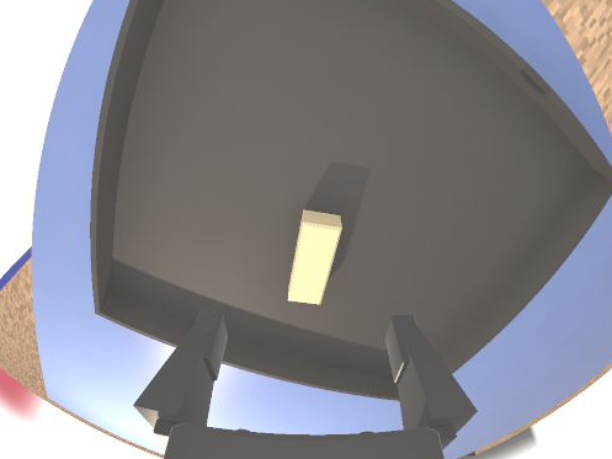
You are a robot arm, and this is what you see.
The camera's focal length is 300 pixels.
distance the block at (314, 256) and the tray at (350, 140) Approximately 7.0 cm
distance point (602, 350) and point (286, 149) Approximately 60.8 cm
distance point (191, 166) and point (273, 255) Approximately 7.8 cm
